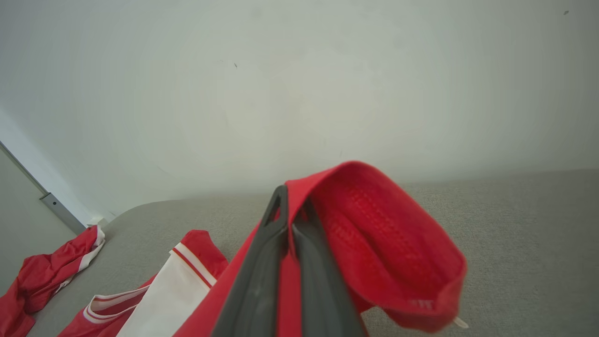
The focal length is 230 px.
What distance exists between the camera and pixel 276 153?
56.3cm

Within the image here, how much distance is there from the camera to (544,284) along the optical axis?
0.20 m

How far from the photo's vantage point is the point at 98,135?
679 millimetres

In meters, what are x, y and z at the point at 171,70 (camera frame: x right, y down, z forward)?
(-0.289, -0.214, 0.510)

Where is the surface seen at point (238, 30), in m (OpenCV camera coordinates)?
(-0.116, -0.256, 0.430)

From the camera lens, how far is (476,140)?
438 millimetres

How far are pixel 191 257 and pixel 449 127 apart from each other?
1.575 ft

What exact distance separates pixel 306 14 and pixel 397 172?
36.4 centimetres

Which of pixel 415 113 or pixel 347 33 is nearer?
pixel 347 33

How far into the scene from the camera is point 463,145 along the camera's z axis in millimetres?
450

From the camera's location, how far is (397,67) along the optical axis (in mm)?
403

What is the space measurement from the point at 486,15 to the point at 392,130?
0.736 feet

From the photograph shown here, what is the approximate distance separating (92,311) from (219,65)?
1.451 ft

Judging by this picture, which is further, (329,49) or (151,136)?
(151,136)

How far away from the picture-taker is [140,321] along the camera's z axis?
22.7 cm

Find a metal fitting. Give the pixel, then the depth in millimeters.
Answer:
(52, 201), 830 millimeters

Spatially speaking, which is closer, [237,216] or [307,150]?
[237,216]

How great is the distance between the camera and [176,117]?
57.4cm
